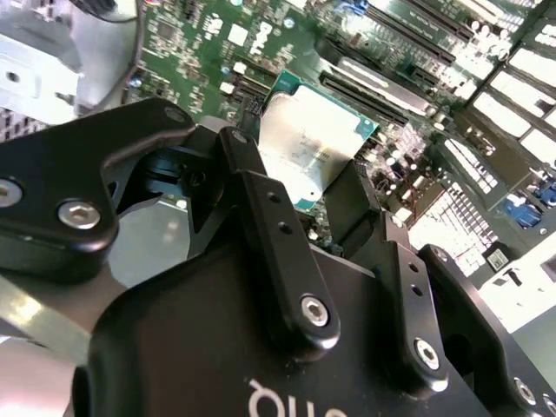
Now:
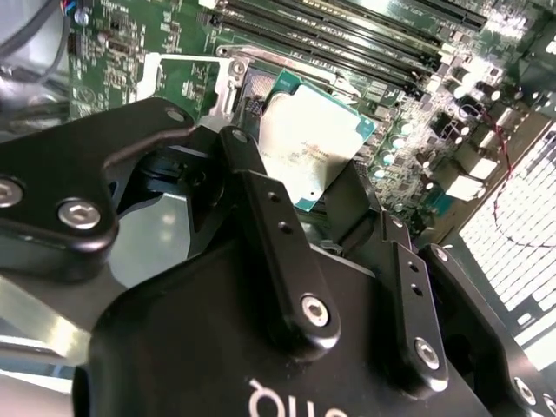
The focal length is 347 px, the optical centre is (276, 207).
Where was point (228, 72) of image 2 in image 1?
hidden
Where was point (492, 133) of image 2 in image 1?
[411, 190]
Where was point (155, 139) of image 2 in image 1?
on the gripper
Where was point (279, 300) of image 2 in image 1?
on the gripper
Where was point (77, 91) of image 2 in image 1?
hidden
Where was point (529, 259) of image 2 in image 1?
hidden
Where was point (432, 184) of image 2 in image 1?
hidden
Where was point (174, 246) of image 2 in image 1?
[179, 247]
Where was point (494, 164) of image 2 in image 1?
[410, 211]
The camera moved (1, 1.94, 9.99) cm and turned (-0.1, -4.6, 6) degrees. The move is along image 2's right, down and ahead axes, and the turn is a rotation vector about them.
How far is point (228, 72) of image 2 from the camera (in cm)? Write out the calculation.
Match in image 1: hidden, so can't triangulate
Estimated depth ~ 22.4 cm
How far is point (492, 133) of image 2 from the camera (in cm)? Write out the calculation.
Match in image 1: (411, 190)
Lens distortion: small
Without the rotation = (411, 190) rotated by (0.1, 4.6, -6) degrees = (441, 173)
Disparity in x = 441 - 492 = -51 px
Pixels from centre = 441 - 276 = 165 px
Depth = (focal length * move right - pixels from centre * move ahead) / disparity = (347 * 1 - 165 * 9.99) / (-51) = (347 - 1648.35) / (-51) = -1301.35 / (-51) = 25.5 cm
